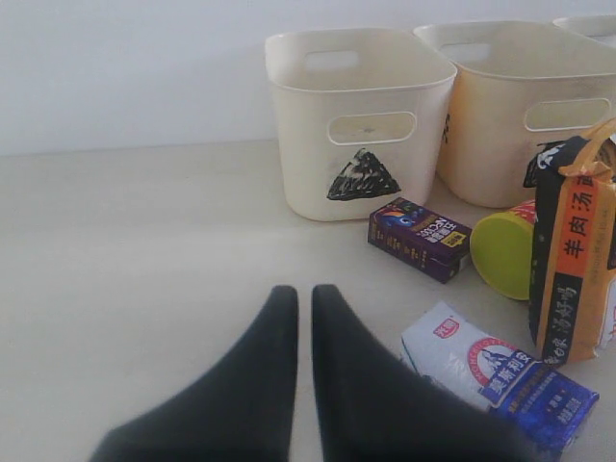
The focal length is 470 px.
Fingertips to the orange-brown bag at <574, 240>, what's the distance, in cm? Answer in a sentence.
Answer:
I'd put it at 21 cm.
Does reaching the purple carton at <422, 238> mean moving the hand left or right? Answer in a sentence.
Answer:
It's right for the purple carton at <422, 238>.
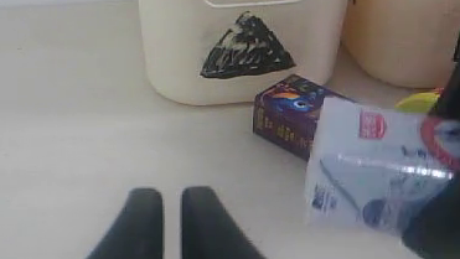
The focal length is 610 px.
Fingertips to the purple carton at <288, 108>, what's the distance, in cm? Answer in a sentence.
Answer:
I'd put it at 31 cm.
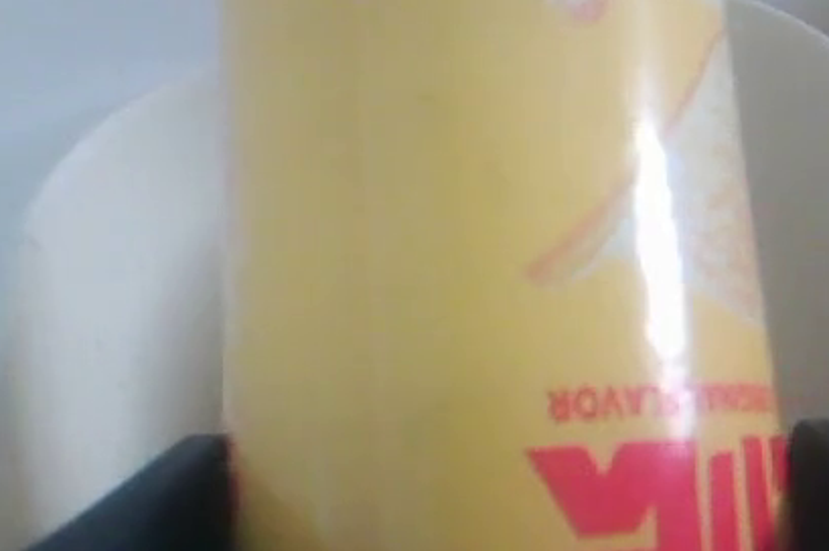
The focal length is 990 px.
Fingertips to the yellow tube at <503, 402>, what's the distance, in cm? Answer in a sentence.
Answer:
I'd put it at 4 cm.
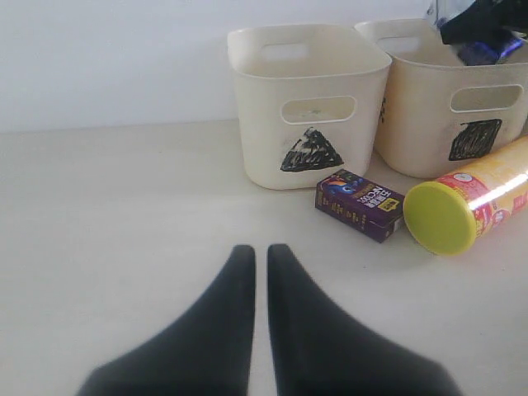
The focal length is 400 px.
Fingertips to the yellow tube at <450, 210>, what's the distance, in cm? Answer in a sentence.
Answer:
I'd put it at 27 cm.
